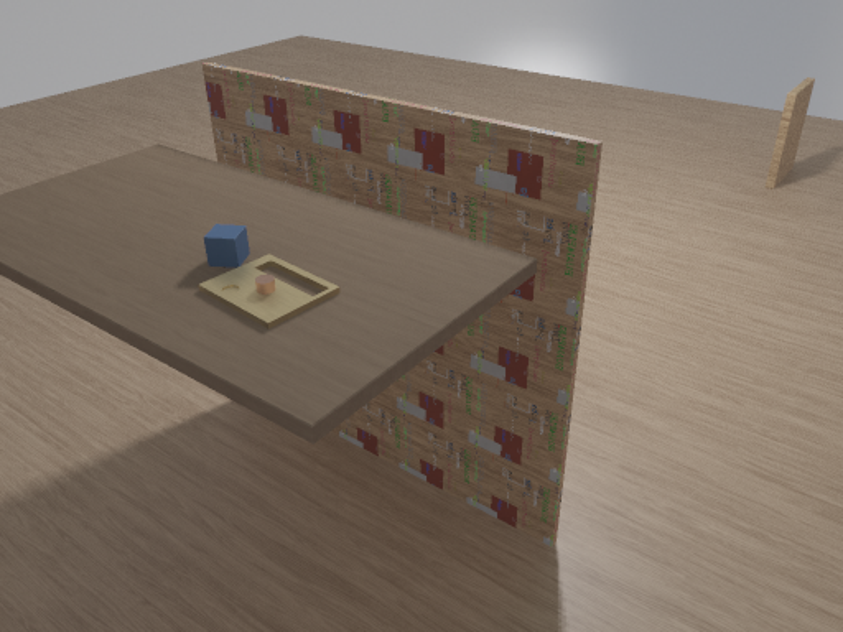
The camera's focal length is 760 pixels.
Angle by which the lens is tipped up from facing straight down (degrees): 59
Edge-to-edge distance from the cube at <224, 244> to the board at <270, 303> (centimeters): 1.3
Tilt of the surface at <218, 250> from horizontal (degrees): 90
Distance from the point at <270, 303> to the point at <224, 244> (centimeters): 17.0
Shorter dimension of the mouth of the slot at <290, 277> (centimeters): 3.4
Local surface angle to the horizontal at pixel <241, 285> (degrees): 3
